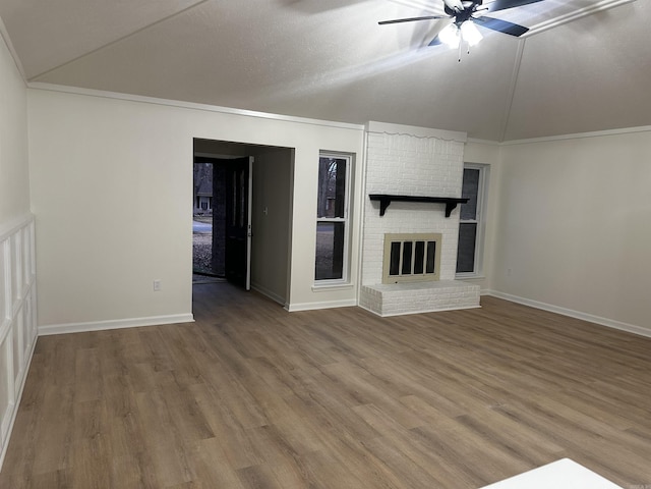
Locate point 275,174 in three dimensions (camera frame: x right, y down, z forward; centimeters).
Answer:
(-66, -92, 595)

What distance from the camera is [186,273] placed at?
4.78 metres

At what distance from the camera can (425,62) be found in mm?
4461

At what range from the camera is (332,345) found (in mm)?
4258

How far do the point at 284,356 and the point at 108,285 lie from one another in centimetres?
191

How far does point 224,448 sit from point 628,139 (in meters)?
5.33

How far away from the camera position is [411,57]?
4.32 metres

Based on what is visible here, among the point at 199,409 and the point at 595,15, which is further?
the point at 595,15

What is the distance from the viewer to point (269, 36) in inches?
146

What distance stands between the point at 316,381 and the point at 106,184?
8.96 ft

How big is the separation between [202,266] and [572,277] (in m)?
6.26

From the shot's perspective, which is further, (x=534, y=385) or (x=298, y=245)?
(x=298, y=245)

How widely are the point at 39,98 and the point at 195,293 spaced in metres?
3.00

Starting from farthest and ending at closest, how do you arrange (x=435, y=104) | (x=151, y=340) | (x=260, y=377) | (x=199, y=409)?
1. (x=435, y=104)
2. (x=151, y=340)
3. (x=260, y=377)
4. (x=199, y=409)

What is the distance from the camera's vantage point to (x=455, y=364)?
3904 mm

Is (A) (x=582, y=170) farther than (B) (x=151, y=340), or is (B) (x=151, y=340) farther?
(A) (x=582, y=170)

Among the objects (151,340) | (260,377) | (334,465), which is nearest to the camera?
(334,465)

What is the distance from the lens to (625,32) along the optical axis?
375cm

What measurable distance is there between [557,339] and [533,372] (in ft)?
3.80

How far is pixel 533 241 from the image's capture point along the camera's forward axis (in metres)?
6.21

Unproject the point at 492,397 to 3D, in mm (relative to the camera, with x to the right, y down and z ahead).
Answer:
(1206, 1103, 3264)

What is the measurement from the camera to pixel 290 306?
543cm

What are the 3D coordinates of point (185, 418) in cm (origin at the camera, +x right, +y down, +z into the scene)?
(-86, 107, 279)
